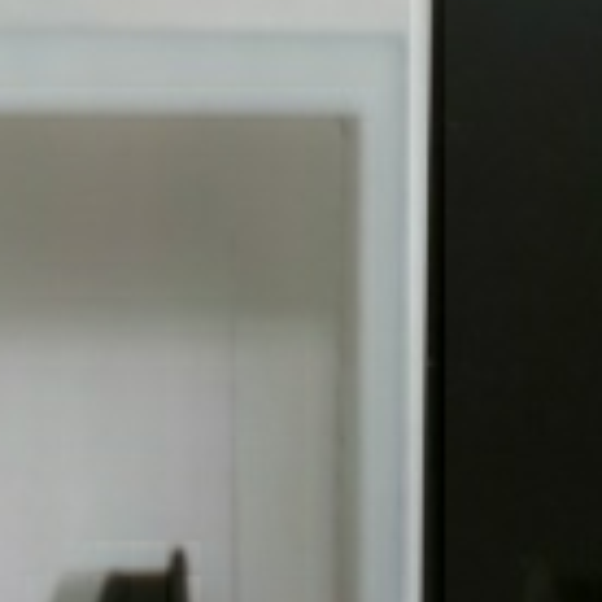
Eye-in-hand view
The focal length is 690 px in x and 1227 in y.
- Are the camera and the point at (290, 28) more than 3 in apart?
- Yes
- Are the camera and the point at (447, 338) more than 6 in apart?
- Yes
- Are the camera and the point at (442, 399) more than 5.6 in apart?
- Yes
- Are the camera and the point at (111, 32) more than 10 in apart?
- No
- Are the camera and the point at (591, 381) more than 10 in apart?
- No
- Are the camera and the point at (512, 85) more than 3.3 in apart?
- Yes
